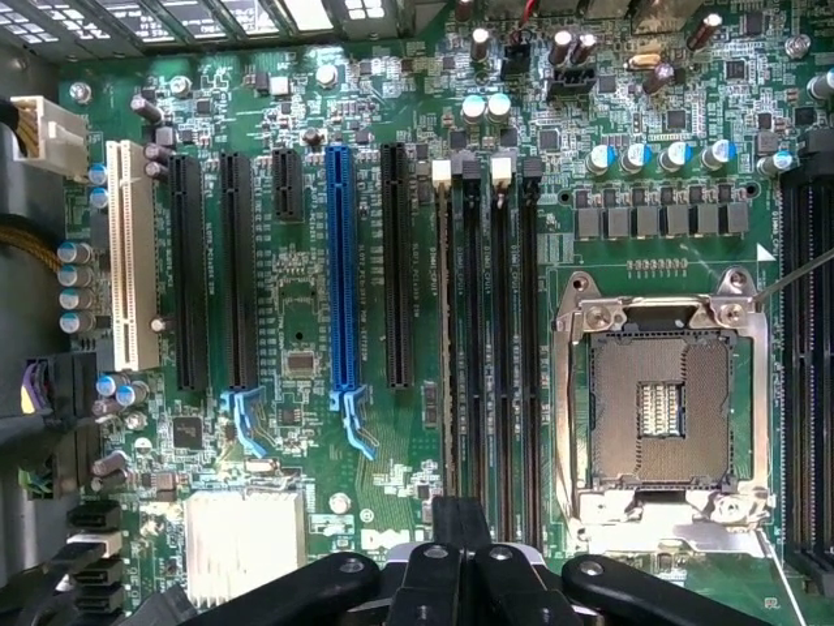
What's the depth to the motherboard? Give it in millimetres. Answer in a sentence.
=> From where the picture was taken, the motherboard is about 201 mm away.
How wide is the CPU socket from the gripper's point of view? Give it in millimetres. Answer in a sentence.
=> A gripper closing on the CPU socket needs an opening of about 78 mm.
